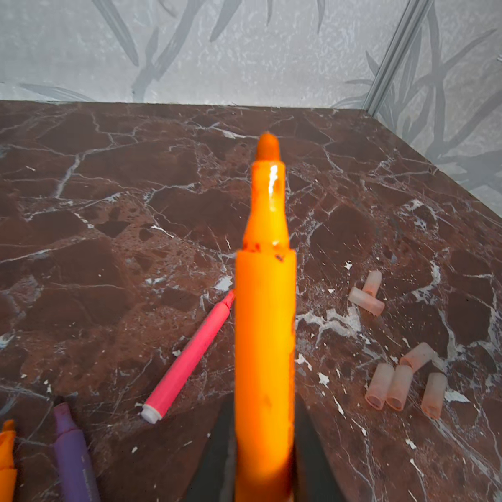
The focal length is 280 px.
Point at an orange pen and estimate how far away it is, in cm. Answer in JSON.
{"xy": [265, 258], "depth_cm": 6.2}
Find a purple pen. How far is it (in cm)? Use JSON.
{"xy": [78, 483], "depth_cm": 15.8}
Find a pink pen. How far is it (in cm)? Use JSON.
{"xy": [184, 364], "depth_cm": 21.4}
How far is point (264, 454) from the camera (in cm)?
6.6
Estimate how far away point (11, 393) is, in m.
0.187
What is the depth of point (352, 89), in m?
0.733
